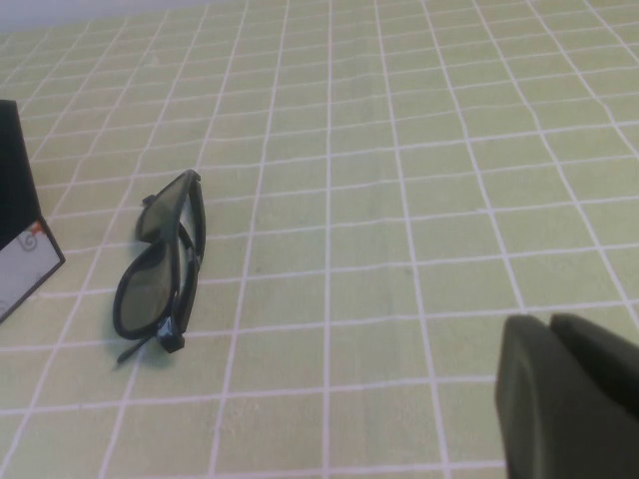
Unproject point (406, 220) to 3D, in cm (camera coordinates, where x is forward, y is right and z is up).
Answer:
(37.1, 5.5, 2.0)

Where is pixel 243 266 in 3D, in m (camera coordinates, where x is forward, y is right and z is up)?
(0.359, -0.044, -0.009)

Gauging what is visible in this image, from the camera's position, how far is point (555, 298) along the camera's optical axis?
30.7cm

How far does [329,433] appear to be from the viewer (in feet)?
0.873

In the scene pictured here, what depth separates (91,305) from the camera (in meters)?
0.351

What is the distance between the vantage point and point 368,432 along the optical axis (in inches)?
10.39

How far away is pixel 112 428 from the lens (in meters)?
0.284

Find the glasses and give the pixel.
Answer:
(161, 269)

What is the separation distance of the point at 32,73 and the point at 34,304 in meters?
0.388

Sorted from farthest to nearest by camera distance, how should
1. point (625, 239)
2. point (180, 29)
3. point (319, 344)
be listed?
point (180, 29), point (625, 239), point (319, 344)

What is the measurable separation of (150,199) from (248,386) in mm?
186

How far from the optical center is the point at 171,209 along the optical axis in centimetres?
36.4

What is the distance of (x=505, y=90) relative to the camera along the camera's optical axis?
475mm

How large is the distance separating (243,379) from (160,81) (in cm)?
38.4

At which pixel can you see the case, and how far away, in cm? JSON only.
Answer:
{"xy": [19, 210], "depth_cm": 34.9}

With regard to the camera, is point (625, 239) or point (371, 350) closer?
point (371, 350)

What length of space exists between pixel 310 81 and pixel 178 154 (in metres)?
0.142

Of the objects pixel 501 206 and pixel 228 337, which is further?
pixel 501 206

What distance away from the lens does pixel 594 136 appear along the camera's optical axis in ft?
1.349
